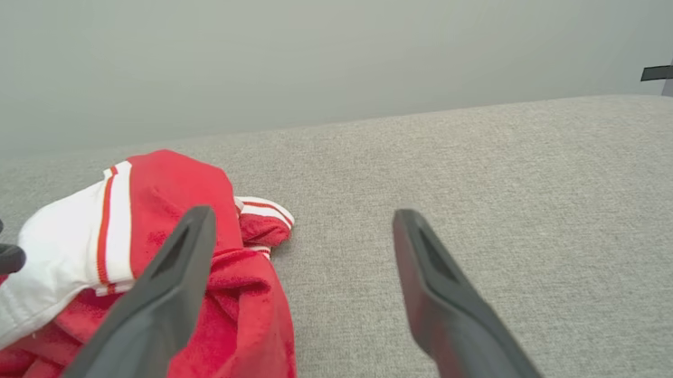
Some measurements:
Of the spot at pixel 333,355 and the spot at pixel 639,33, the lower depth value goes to the spot at pixel 333,355.
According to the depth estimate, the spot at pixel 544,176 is 32 cm from the camera.
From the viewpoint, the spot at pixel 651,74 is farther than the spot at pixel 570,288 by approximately 41 cm.
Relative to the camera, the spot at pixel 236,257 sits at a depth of 19 cm.
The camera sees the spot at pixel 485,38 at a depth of 61 cm.
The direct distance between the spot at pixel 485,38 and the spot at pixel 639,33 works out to 20 cm.
